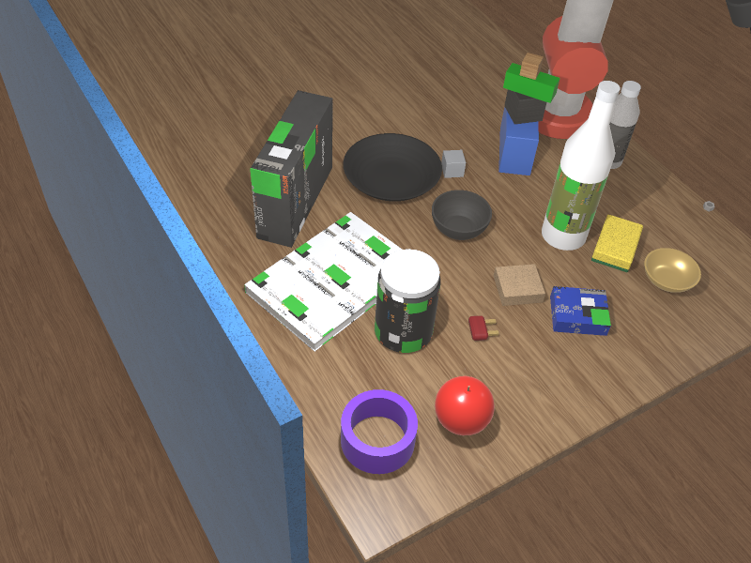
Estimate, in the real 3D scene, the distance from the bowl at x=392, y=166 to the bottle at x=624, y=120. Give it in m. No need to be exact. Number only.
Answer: 0.4
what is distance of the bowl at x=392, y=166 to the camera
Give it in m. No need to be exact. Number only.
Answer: 1.5
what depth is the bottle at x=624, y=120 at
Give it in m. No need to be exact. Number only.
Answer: 1.4
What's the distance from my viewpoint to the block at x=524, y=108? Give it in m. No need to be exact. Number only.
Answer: 1.4
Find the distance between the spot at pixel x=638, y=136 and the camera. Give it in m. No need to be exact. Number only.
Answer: 2.7
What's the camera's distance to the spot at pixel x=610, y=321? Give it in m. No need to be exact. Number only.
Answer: 1.3
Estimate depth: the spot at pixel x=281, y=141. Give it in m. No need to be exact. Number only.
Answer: 1.3
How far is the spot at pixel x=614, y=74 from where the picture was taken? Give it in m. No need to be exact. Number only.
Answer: 2.9
